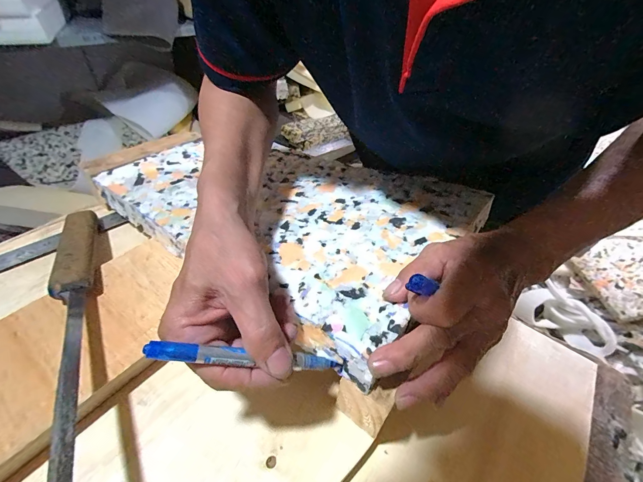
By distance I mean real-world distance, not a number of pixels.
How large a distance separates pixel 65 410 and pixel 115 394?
0.07 meters

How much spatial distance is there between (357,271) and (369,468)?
0.16m

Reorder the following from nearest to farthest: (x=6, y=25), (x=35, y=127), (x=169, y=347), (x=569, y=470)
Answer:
(x=169, y=347) → (x=569, y=470) → (x=6, y=25) → (x=35, y=127)

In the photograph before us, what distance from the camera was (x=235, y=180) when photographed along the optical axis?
0.25 meters

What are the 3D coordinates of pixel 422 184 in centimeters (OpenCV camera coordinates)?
(12.6, -7.1, 37.8)

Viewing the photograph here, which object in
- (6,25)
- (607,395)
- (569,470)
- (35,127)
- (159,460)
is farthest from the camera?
(35,127)

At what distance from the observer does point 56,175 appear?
1359mm

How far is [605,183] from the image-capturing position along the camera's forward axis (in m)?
0.25

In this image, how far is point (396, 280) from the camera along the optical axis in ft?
0.77

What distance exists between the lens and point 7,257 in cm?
35.2

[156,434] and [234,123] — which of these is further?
[234,123]

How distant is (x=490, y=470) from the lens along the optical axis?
24.5cm

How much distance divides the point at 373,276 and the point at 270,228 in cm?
12.7

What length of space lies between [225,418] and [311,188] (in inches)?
10.48

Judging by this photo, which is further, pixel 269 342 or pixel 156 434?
pixel 156 434

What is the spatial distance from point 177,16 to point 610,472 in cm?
167.3

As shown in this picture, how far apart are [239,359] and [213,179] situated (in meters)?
0.14

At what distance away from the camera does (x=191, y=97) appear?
1.67 metres

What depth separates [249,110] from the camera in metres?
0.30

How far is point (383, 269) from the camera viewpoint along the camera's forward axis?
0.850ft

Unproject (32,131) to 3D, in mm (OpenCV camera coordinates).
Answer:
(-1289, -490, 1356)

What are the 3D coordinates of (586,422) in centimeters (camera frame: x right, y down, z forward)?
(24.0, 16.4, 27.4)

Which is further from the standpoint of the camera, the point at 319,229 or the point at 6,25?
the point at 6,25
